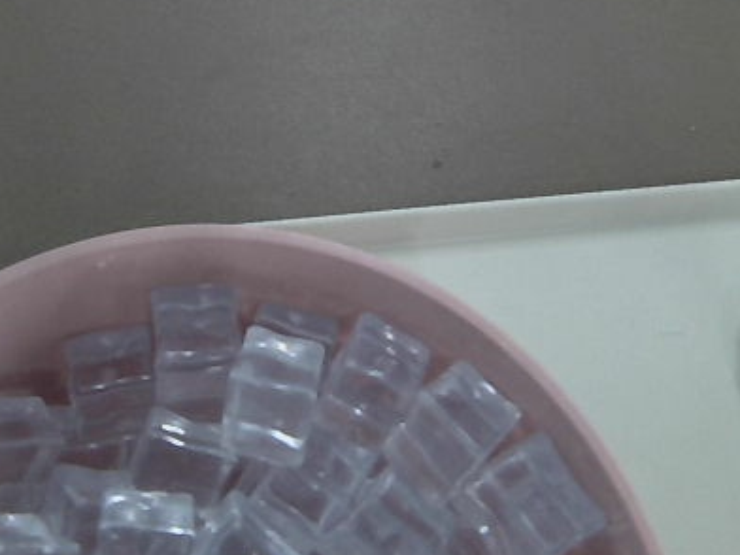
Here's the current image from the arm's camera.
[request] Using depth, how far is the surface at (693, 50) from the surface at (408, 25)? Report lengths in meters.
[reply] Around 0.114 m, point to point.
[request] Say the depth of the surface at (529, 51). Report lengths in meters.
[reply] That's 0.342 m.
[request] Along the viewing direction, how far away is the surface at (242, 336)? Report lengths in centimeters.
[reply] Approximately 21.9 cm.
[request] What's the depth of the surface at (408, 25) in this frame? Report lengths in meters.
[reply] Depth: 0.342 m.
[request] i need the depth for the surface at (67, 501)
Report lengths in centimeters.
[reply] It's 21.7 cm away.
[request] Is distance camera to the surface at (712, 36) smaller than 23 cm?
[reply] no
